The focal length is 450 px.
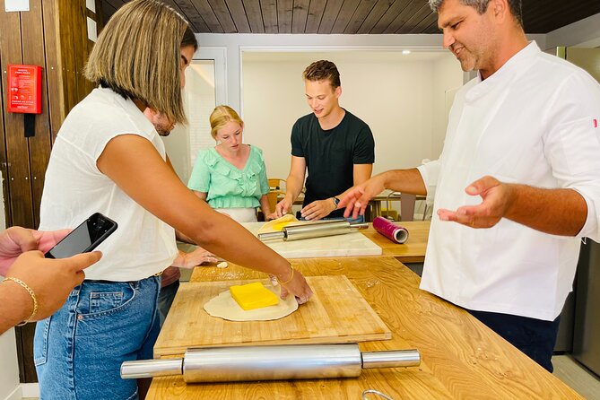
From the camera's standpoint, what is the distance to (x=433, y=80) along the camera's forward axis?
25.5 feet

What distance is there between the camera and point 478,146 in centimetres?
118

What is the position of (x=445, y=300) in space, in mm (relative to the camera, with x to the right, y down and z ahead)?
(405, 281, 1248)

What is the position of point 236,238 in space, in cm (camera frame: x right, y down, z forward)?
(-14, 8, 98)

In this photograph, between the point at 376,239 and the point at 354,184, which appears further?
the point at 354,184

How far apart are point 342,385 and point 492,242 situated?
1.90ft

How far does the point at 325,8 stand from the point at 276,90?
4026 millimetres

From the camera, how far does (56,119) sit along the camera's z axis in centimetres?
242

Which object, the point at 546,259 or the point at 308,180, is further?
the point at 308,180

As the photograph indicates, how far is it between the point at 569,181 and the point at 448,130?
46 centimetres

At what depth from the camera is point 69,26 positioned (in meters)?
2.47

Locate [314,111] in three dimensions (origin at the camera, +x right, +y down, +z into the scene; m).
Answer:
(0.08, -0.52, 2.64)

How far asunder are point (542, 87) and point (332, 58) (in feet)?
21.6

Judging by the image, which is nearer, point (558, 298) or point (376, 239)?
point (558, 298)

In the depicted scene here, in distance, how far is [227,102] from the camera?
4539 millimetres

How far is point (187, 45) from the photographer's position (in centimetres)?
114

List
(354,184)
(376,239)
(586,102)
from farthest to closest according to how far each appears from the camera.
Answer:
(354,184)
(376,239)
(586,102)

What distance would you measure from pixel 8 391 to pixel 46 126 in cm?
142

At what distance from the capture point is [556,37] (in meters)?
4.54

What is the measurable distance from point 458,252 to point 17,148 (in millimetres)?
2307

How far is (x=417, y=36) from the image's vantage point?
4629 millimetres

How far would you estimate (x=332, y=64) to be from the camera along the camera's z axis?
258 centimetres

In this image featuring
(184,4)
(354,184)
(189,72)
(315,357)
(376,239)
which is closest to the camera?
(315,357)
